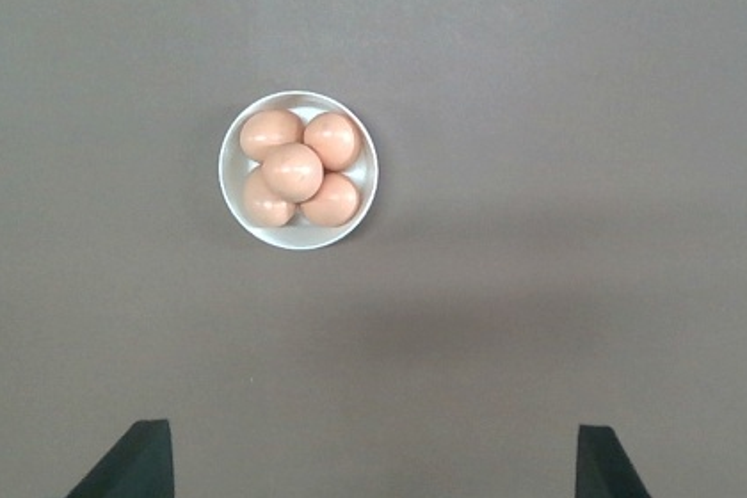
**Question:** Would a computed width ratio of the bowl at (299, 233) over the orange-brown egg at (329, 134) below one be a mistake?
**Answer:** yes

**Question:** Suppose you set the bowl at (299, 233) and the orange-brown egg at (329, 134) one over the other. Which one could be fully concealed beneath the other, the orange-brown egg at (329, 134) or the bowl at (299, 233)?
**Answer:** the orange-brown egg

